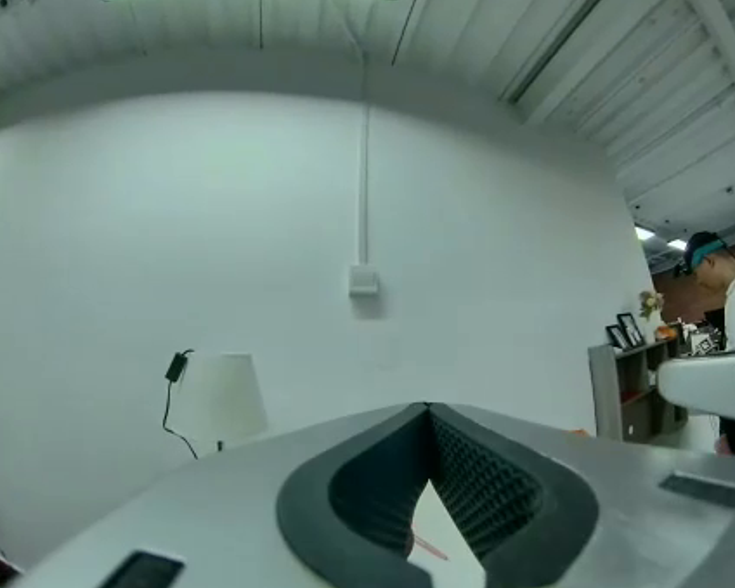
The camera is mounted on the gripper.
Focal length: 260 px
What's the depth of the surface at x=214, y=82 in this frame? I'd say 0.939 meters.
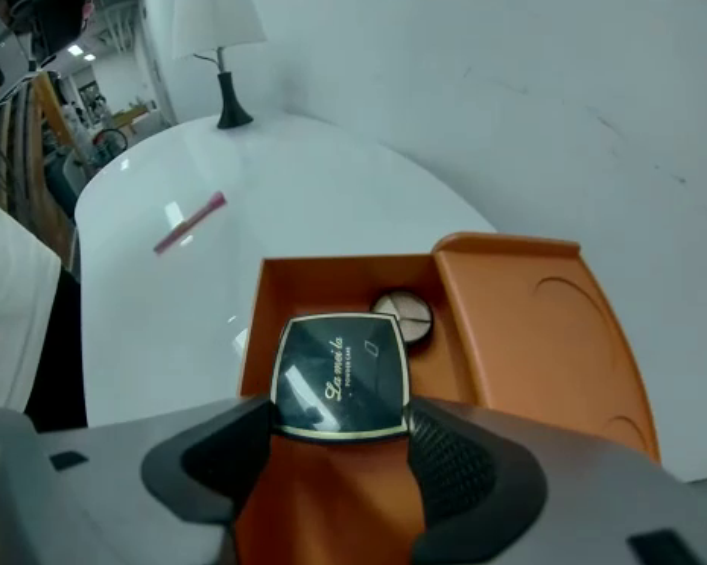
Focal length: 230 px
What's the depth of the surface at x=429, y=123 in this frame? I'd say 0.314 meters.
